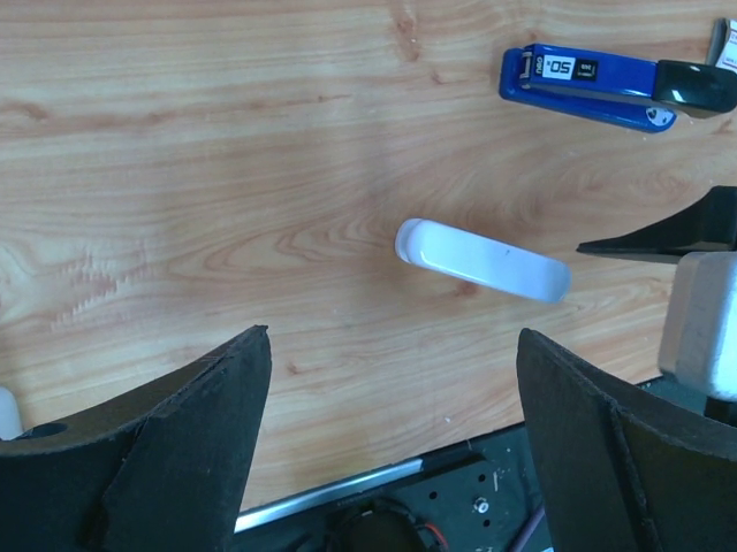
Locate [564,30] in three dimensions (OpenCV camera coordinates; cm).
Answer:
(13.7, -17.1, 33.8)

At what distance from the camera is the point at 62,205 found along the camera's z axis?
0.894 feet

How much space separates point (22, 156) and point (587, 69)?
1.056 ft

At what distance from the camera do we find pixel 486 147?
335 mm

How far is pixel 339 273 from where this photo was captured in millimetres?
321

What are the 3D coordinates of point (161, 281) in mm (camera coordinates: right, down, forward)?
(-118, 3, 292)

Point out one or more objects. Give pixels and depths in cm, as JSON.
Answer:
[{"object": "table", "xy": [130, 173], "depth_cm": 27.9}, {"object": "stapler", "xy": [602, 90], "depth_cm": 30.2}]

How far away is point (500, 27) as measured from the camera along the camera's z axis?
32.4 cm

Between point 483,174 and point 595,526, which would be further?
point 483,174

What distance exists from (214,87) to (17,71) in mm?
93

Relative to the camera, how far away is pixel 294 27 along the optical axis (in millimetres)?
290

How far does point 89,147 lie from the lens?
27.2 cm

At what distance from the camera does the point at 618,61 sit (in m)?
0.300

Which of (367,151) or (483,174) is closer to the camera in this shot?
(367,151)

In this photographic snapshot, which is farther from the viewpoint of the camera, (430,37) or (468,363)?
(468,363)

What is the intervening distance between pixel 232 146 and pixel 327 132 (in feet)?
0.186

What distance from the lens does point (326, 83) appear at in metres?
0.300

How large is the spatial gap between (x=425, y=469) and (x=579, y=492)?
0.932 ft
